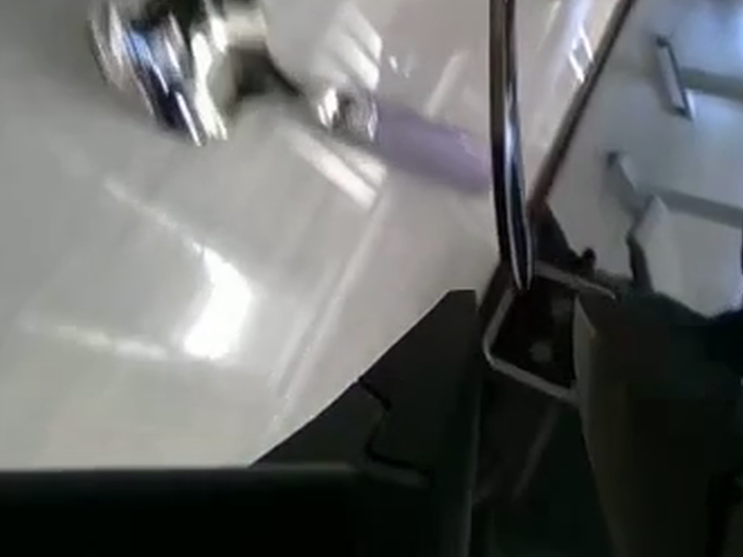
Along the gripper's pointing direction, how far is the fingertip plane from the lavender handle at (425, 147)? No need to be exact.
5 inches from the fingertips.
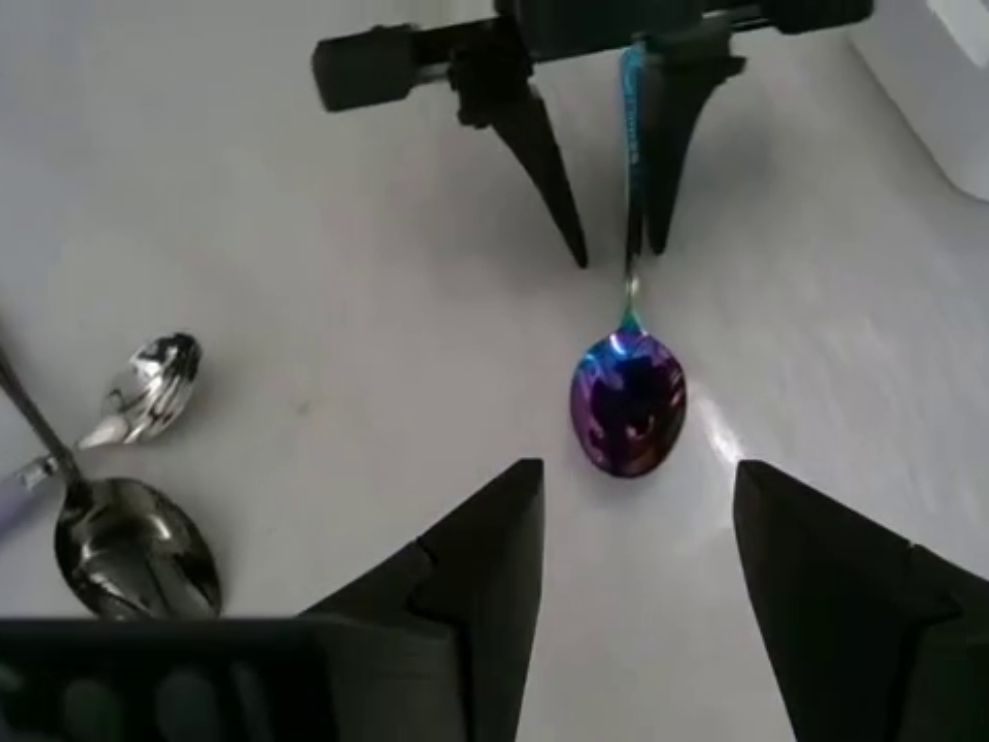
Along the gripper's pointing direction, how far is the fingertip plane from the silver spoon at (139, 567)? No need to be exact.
4 inches from the fingertips.
